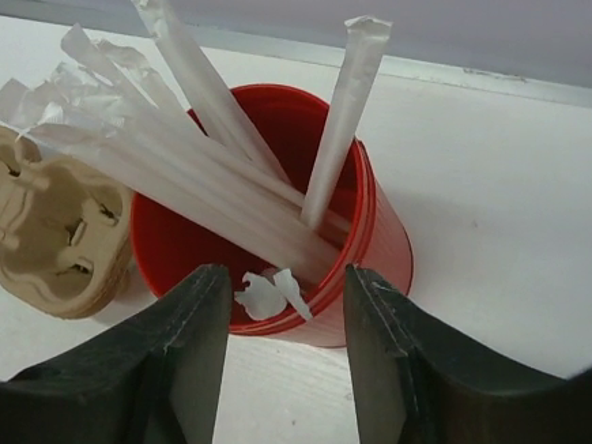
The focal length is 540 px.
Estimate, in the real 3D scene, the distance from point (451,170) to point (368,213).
My estimate is 15.6 cm.
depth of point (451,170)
About 35.0 cm from the camera.
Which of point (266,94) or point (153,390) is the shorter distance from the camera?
It looks like point (153,390) is nearer.
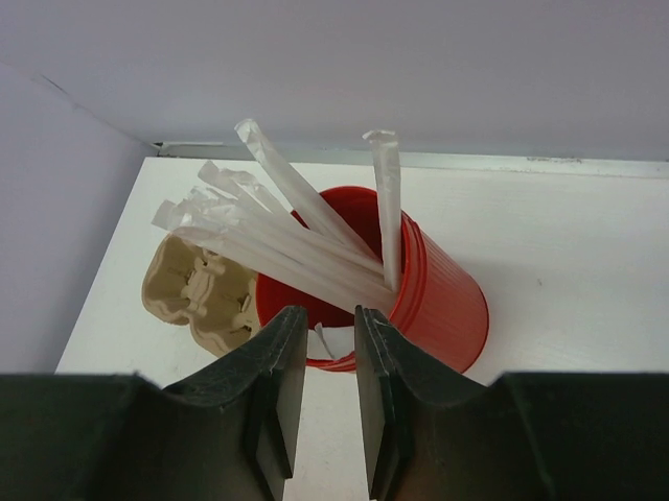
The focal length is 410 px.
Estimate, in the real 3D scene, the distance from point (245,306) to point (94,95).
My estimate is 41.7 cm.
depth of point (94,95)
About 59.9 cm from the camera.
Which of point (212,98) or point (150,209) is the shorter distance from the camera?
It looks like point (212,98) is nearer.
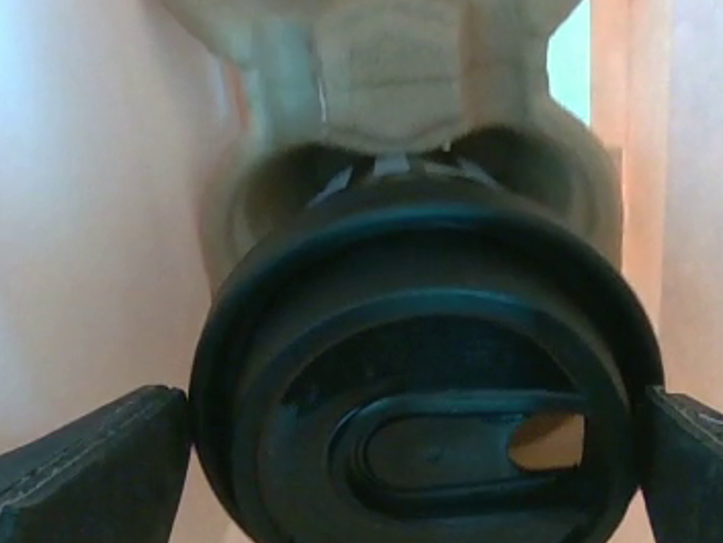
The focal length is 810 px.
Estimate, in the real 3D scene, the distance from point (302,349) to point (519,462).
My estimate is 4.3 cm.
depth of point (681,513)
About 12.3 cm from the camera.
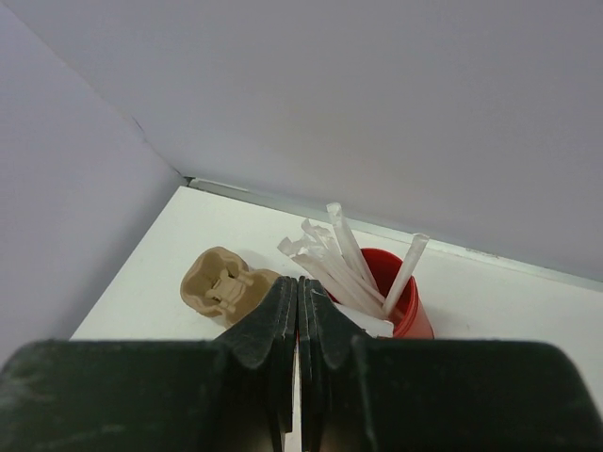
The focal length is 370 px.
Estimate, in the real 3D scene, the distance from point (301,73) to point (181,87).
My estimate is 23.6 cm.
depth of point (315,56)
About 37.6 cm from the camera.
